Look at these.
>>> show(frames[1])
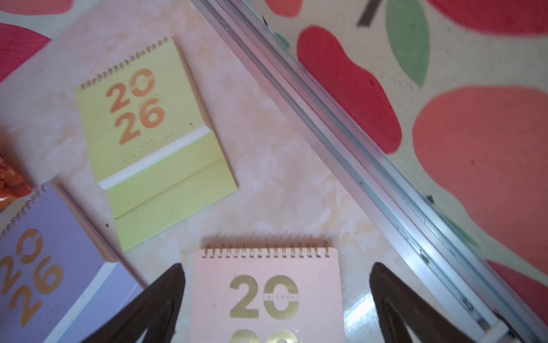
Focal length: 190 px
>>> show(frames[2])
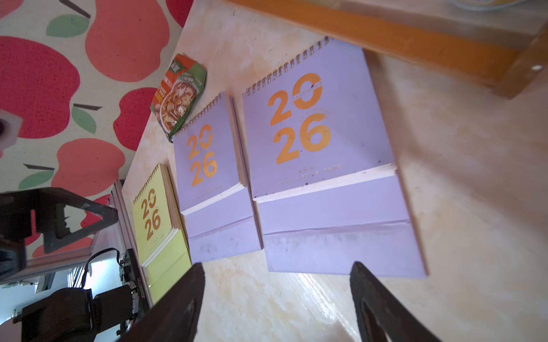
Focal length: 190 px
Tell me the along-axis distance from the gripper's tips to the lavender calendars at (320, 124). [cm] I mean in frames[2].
13.6 centimetres
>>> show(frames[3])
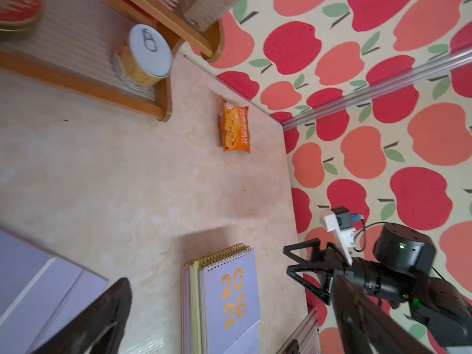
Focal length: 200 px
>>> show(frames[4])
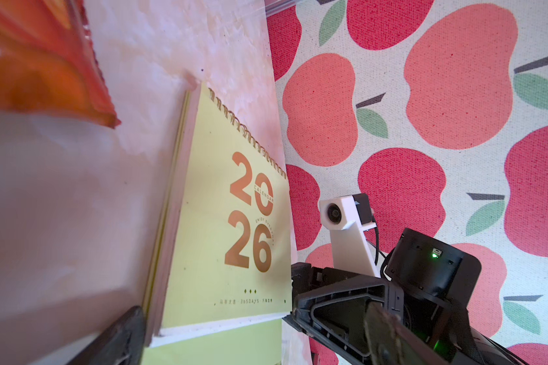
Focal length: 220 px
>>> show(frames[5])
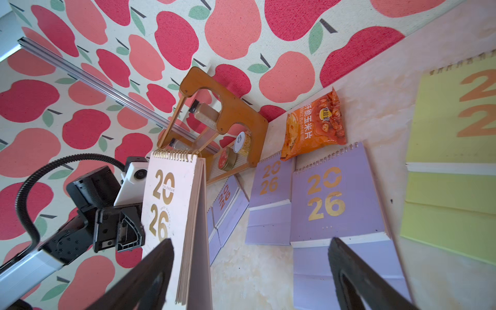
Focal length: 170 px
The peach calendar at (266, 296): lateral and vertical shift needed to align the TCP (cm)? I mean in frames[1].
1.0 centimetres left and 11.5 centimetres down
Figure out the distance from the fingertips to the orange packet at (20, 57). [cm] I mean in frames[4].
10.3 centimetres
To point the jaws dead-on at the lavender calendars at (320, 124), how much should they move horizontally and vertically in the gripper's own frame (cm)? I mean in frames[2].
4.6 centimetres right and 3.4 centimetres up
